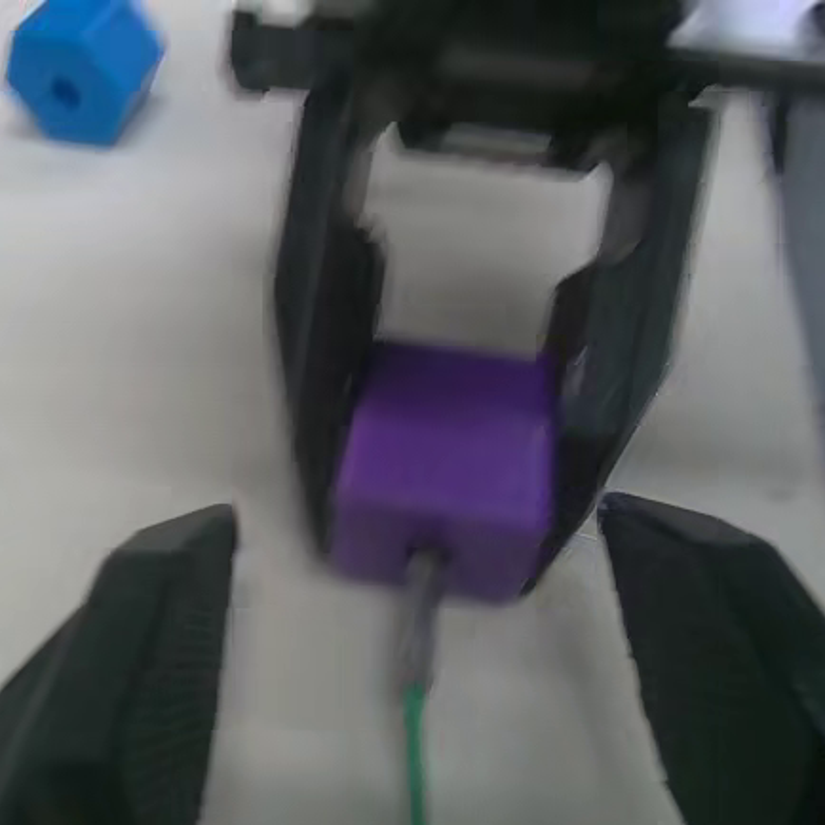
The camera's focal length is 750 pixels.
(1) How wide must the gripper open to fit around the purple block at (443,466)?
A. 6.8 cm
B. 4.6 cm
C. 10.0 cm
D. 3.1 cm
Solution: D
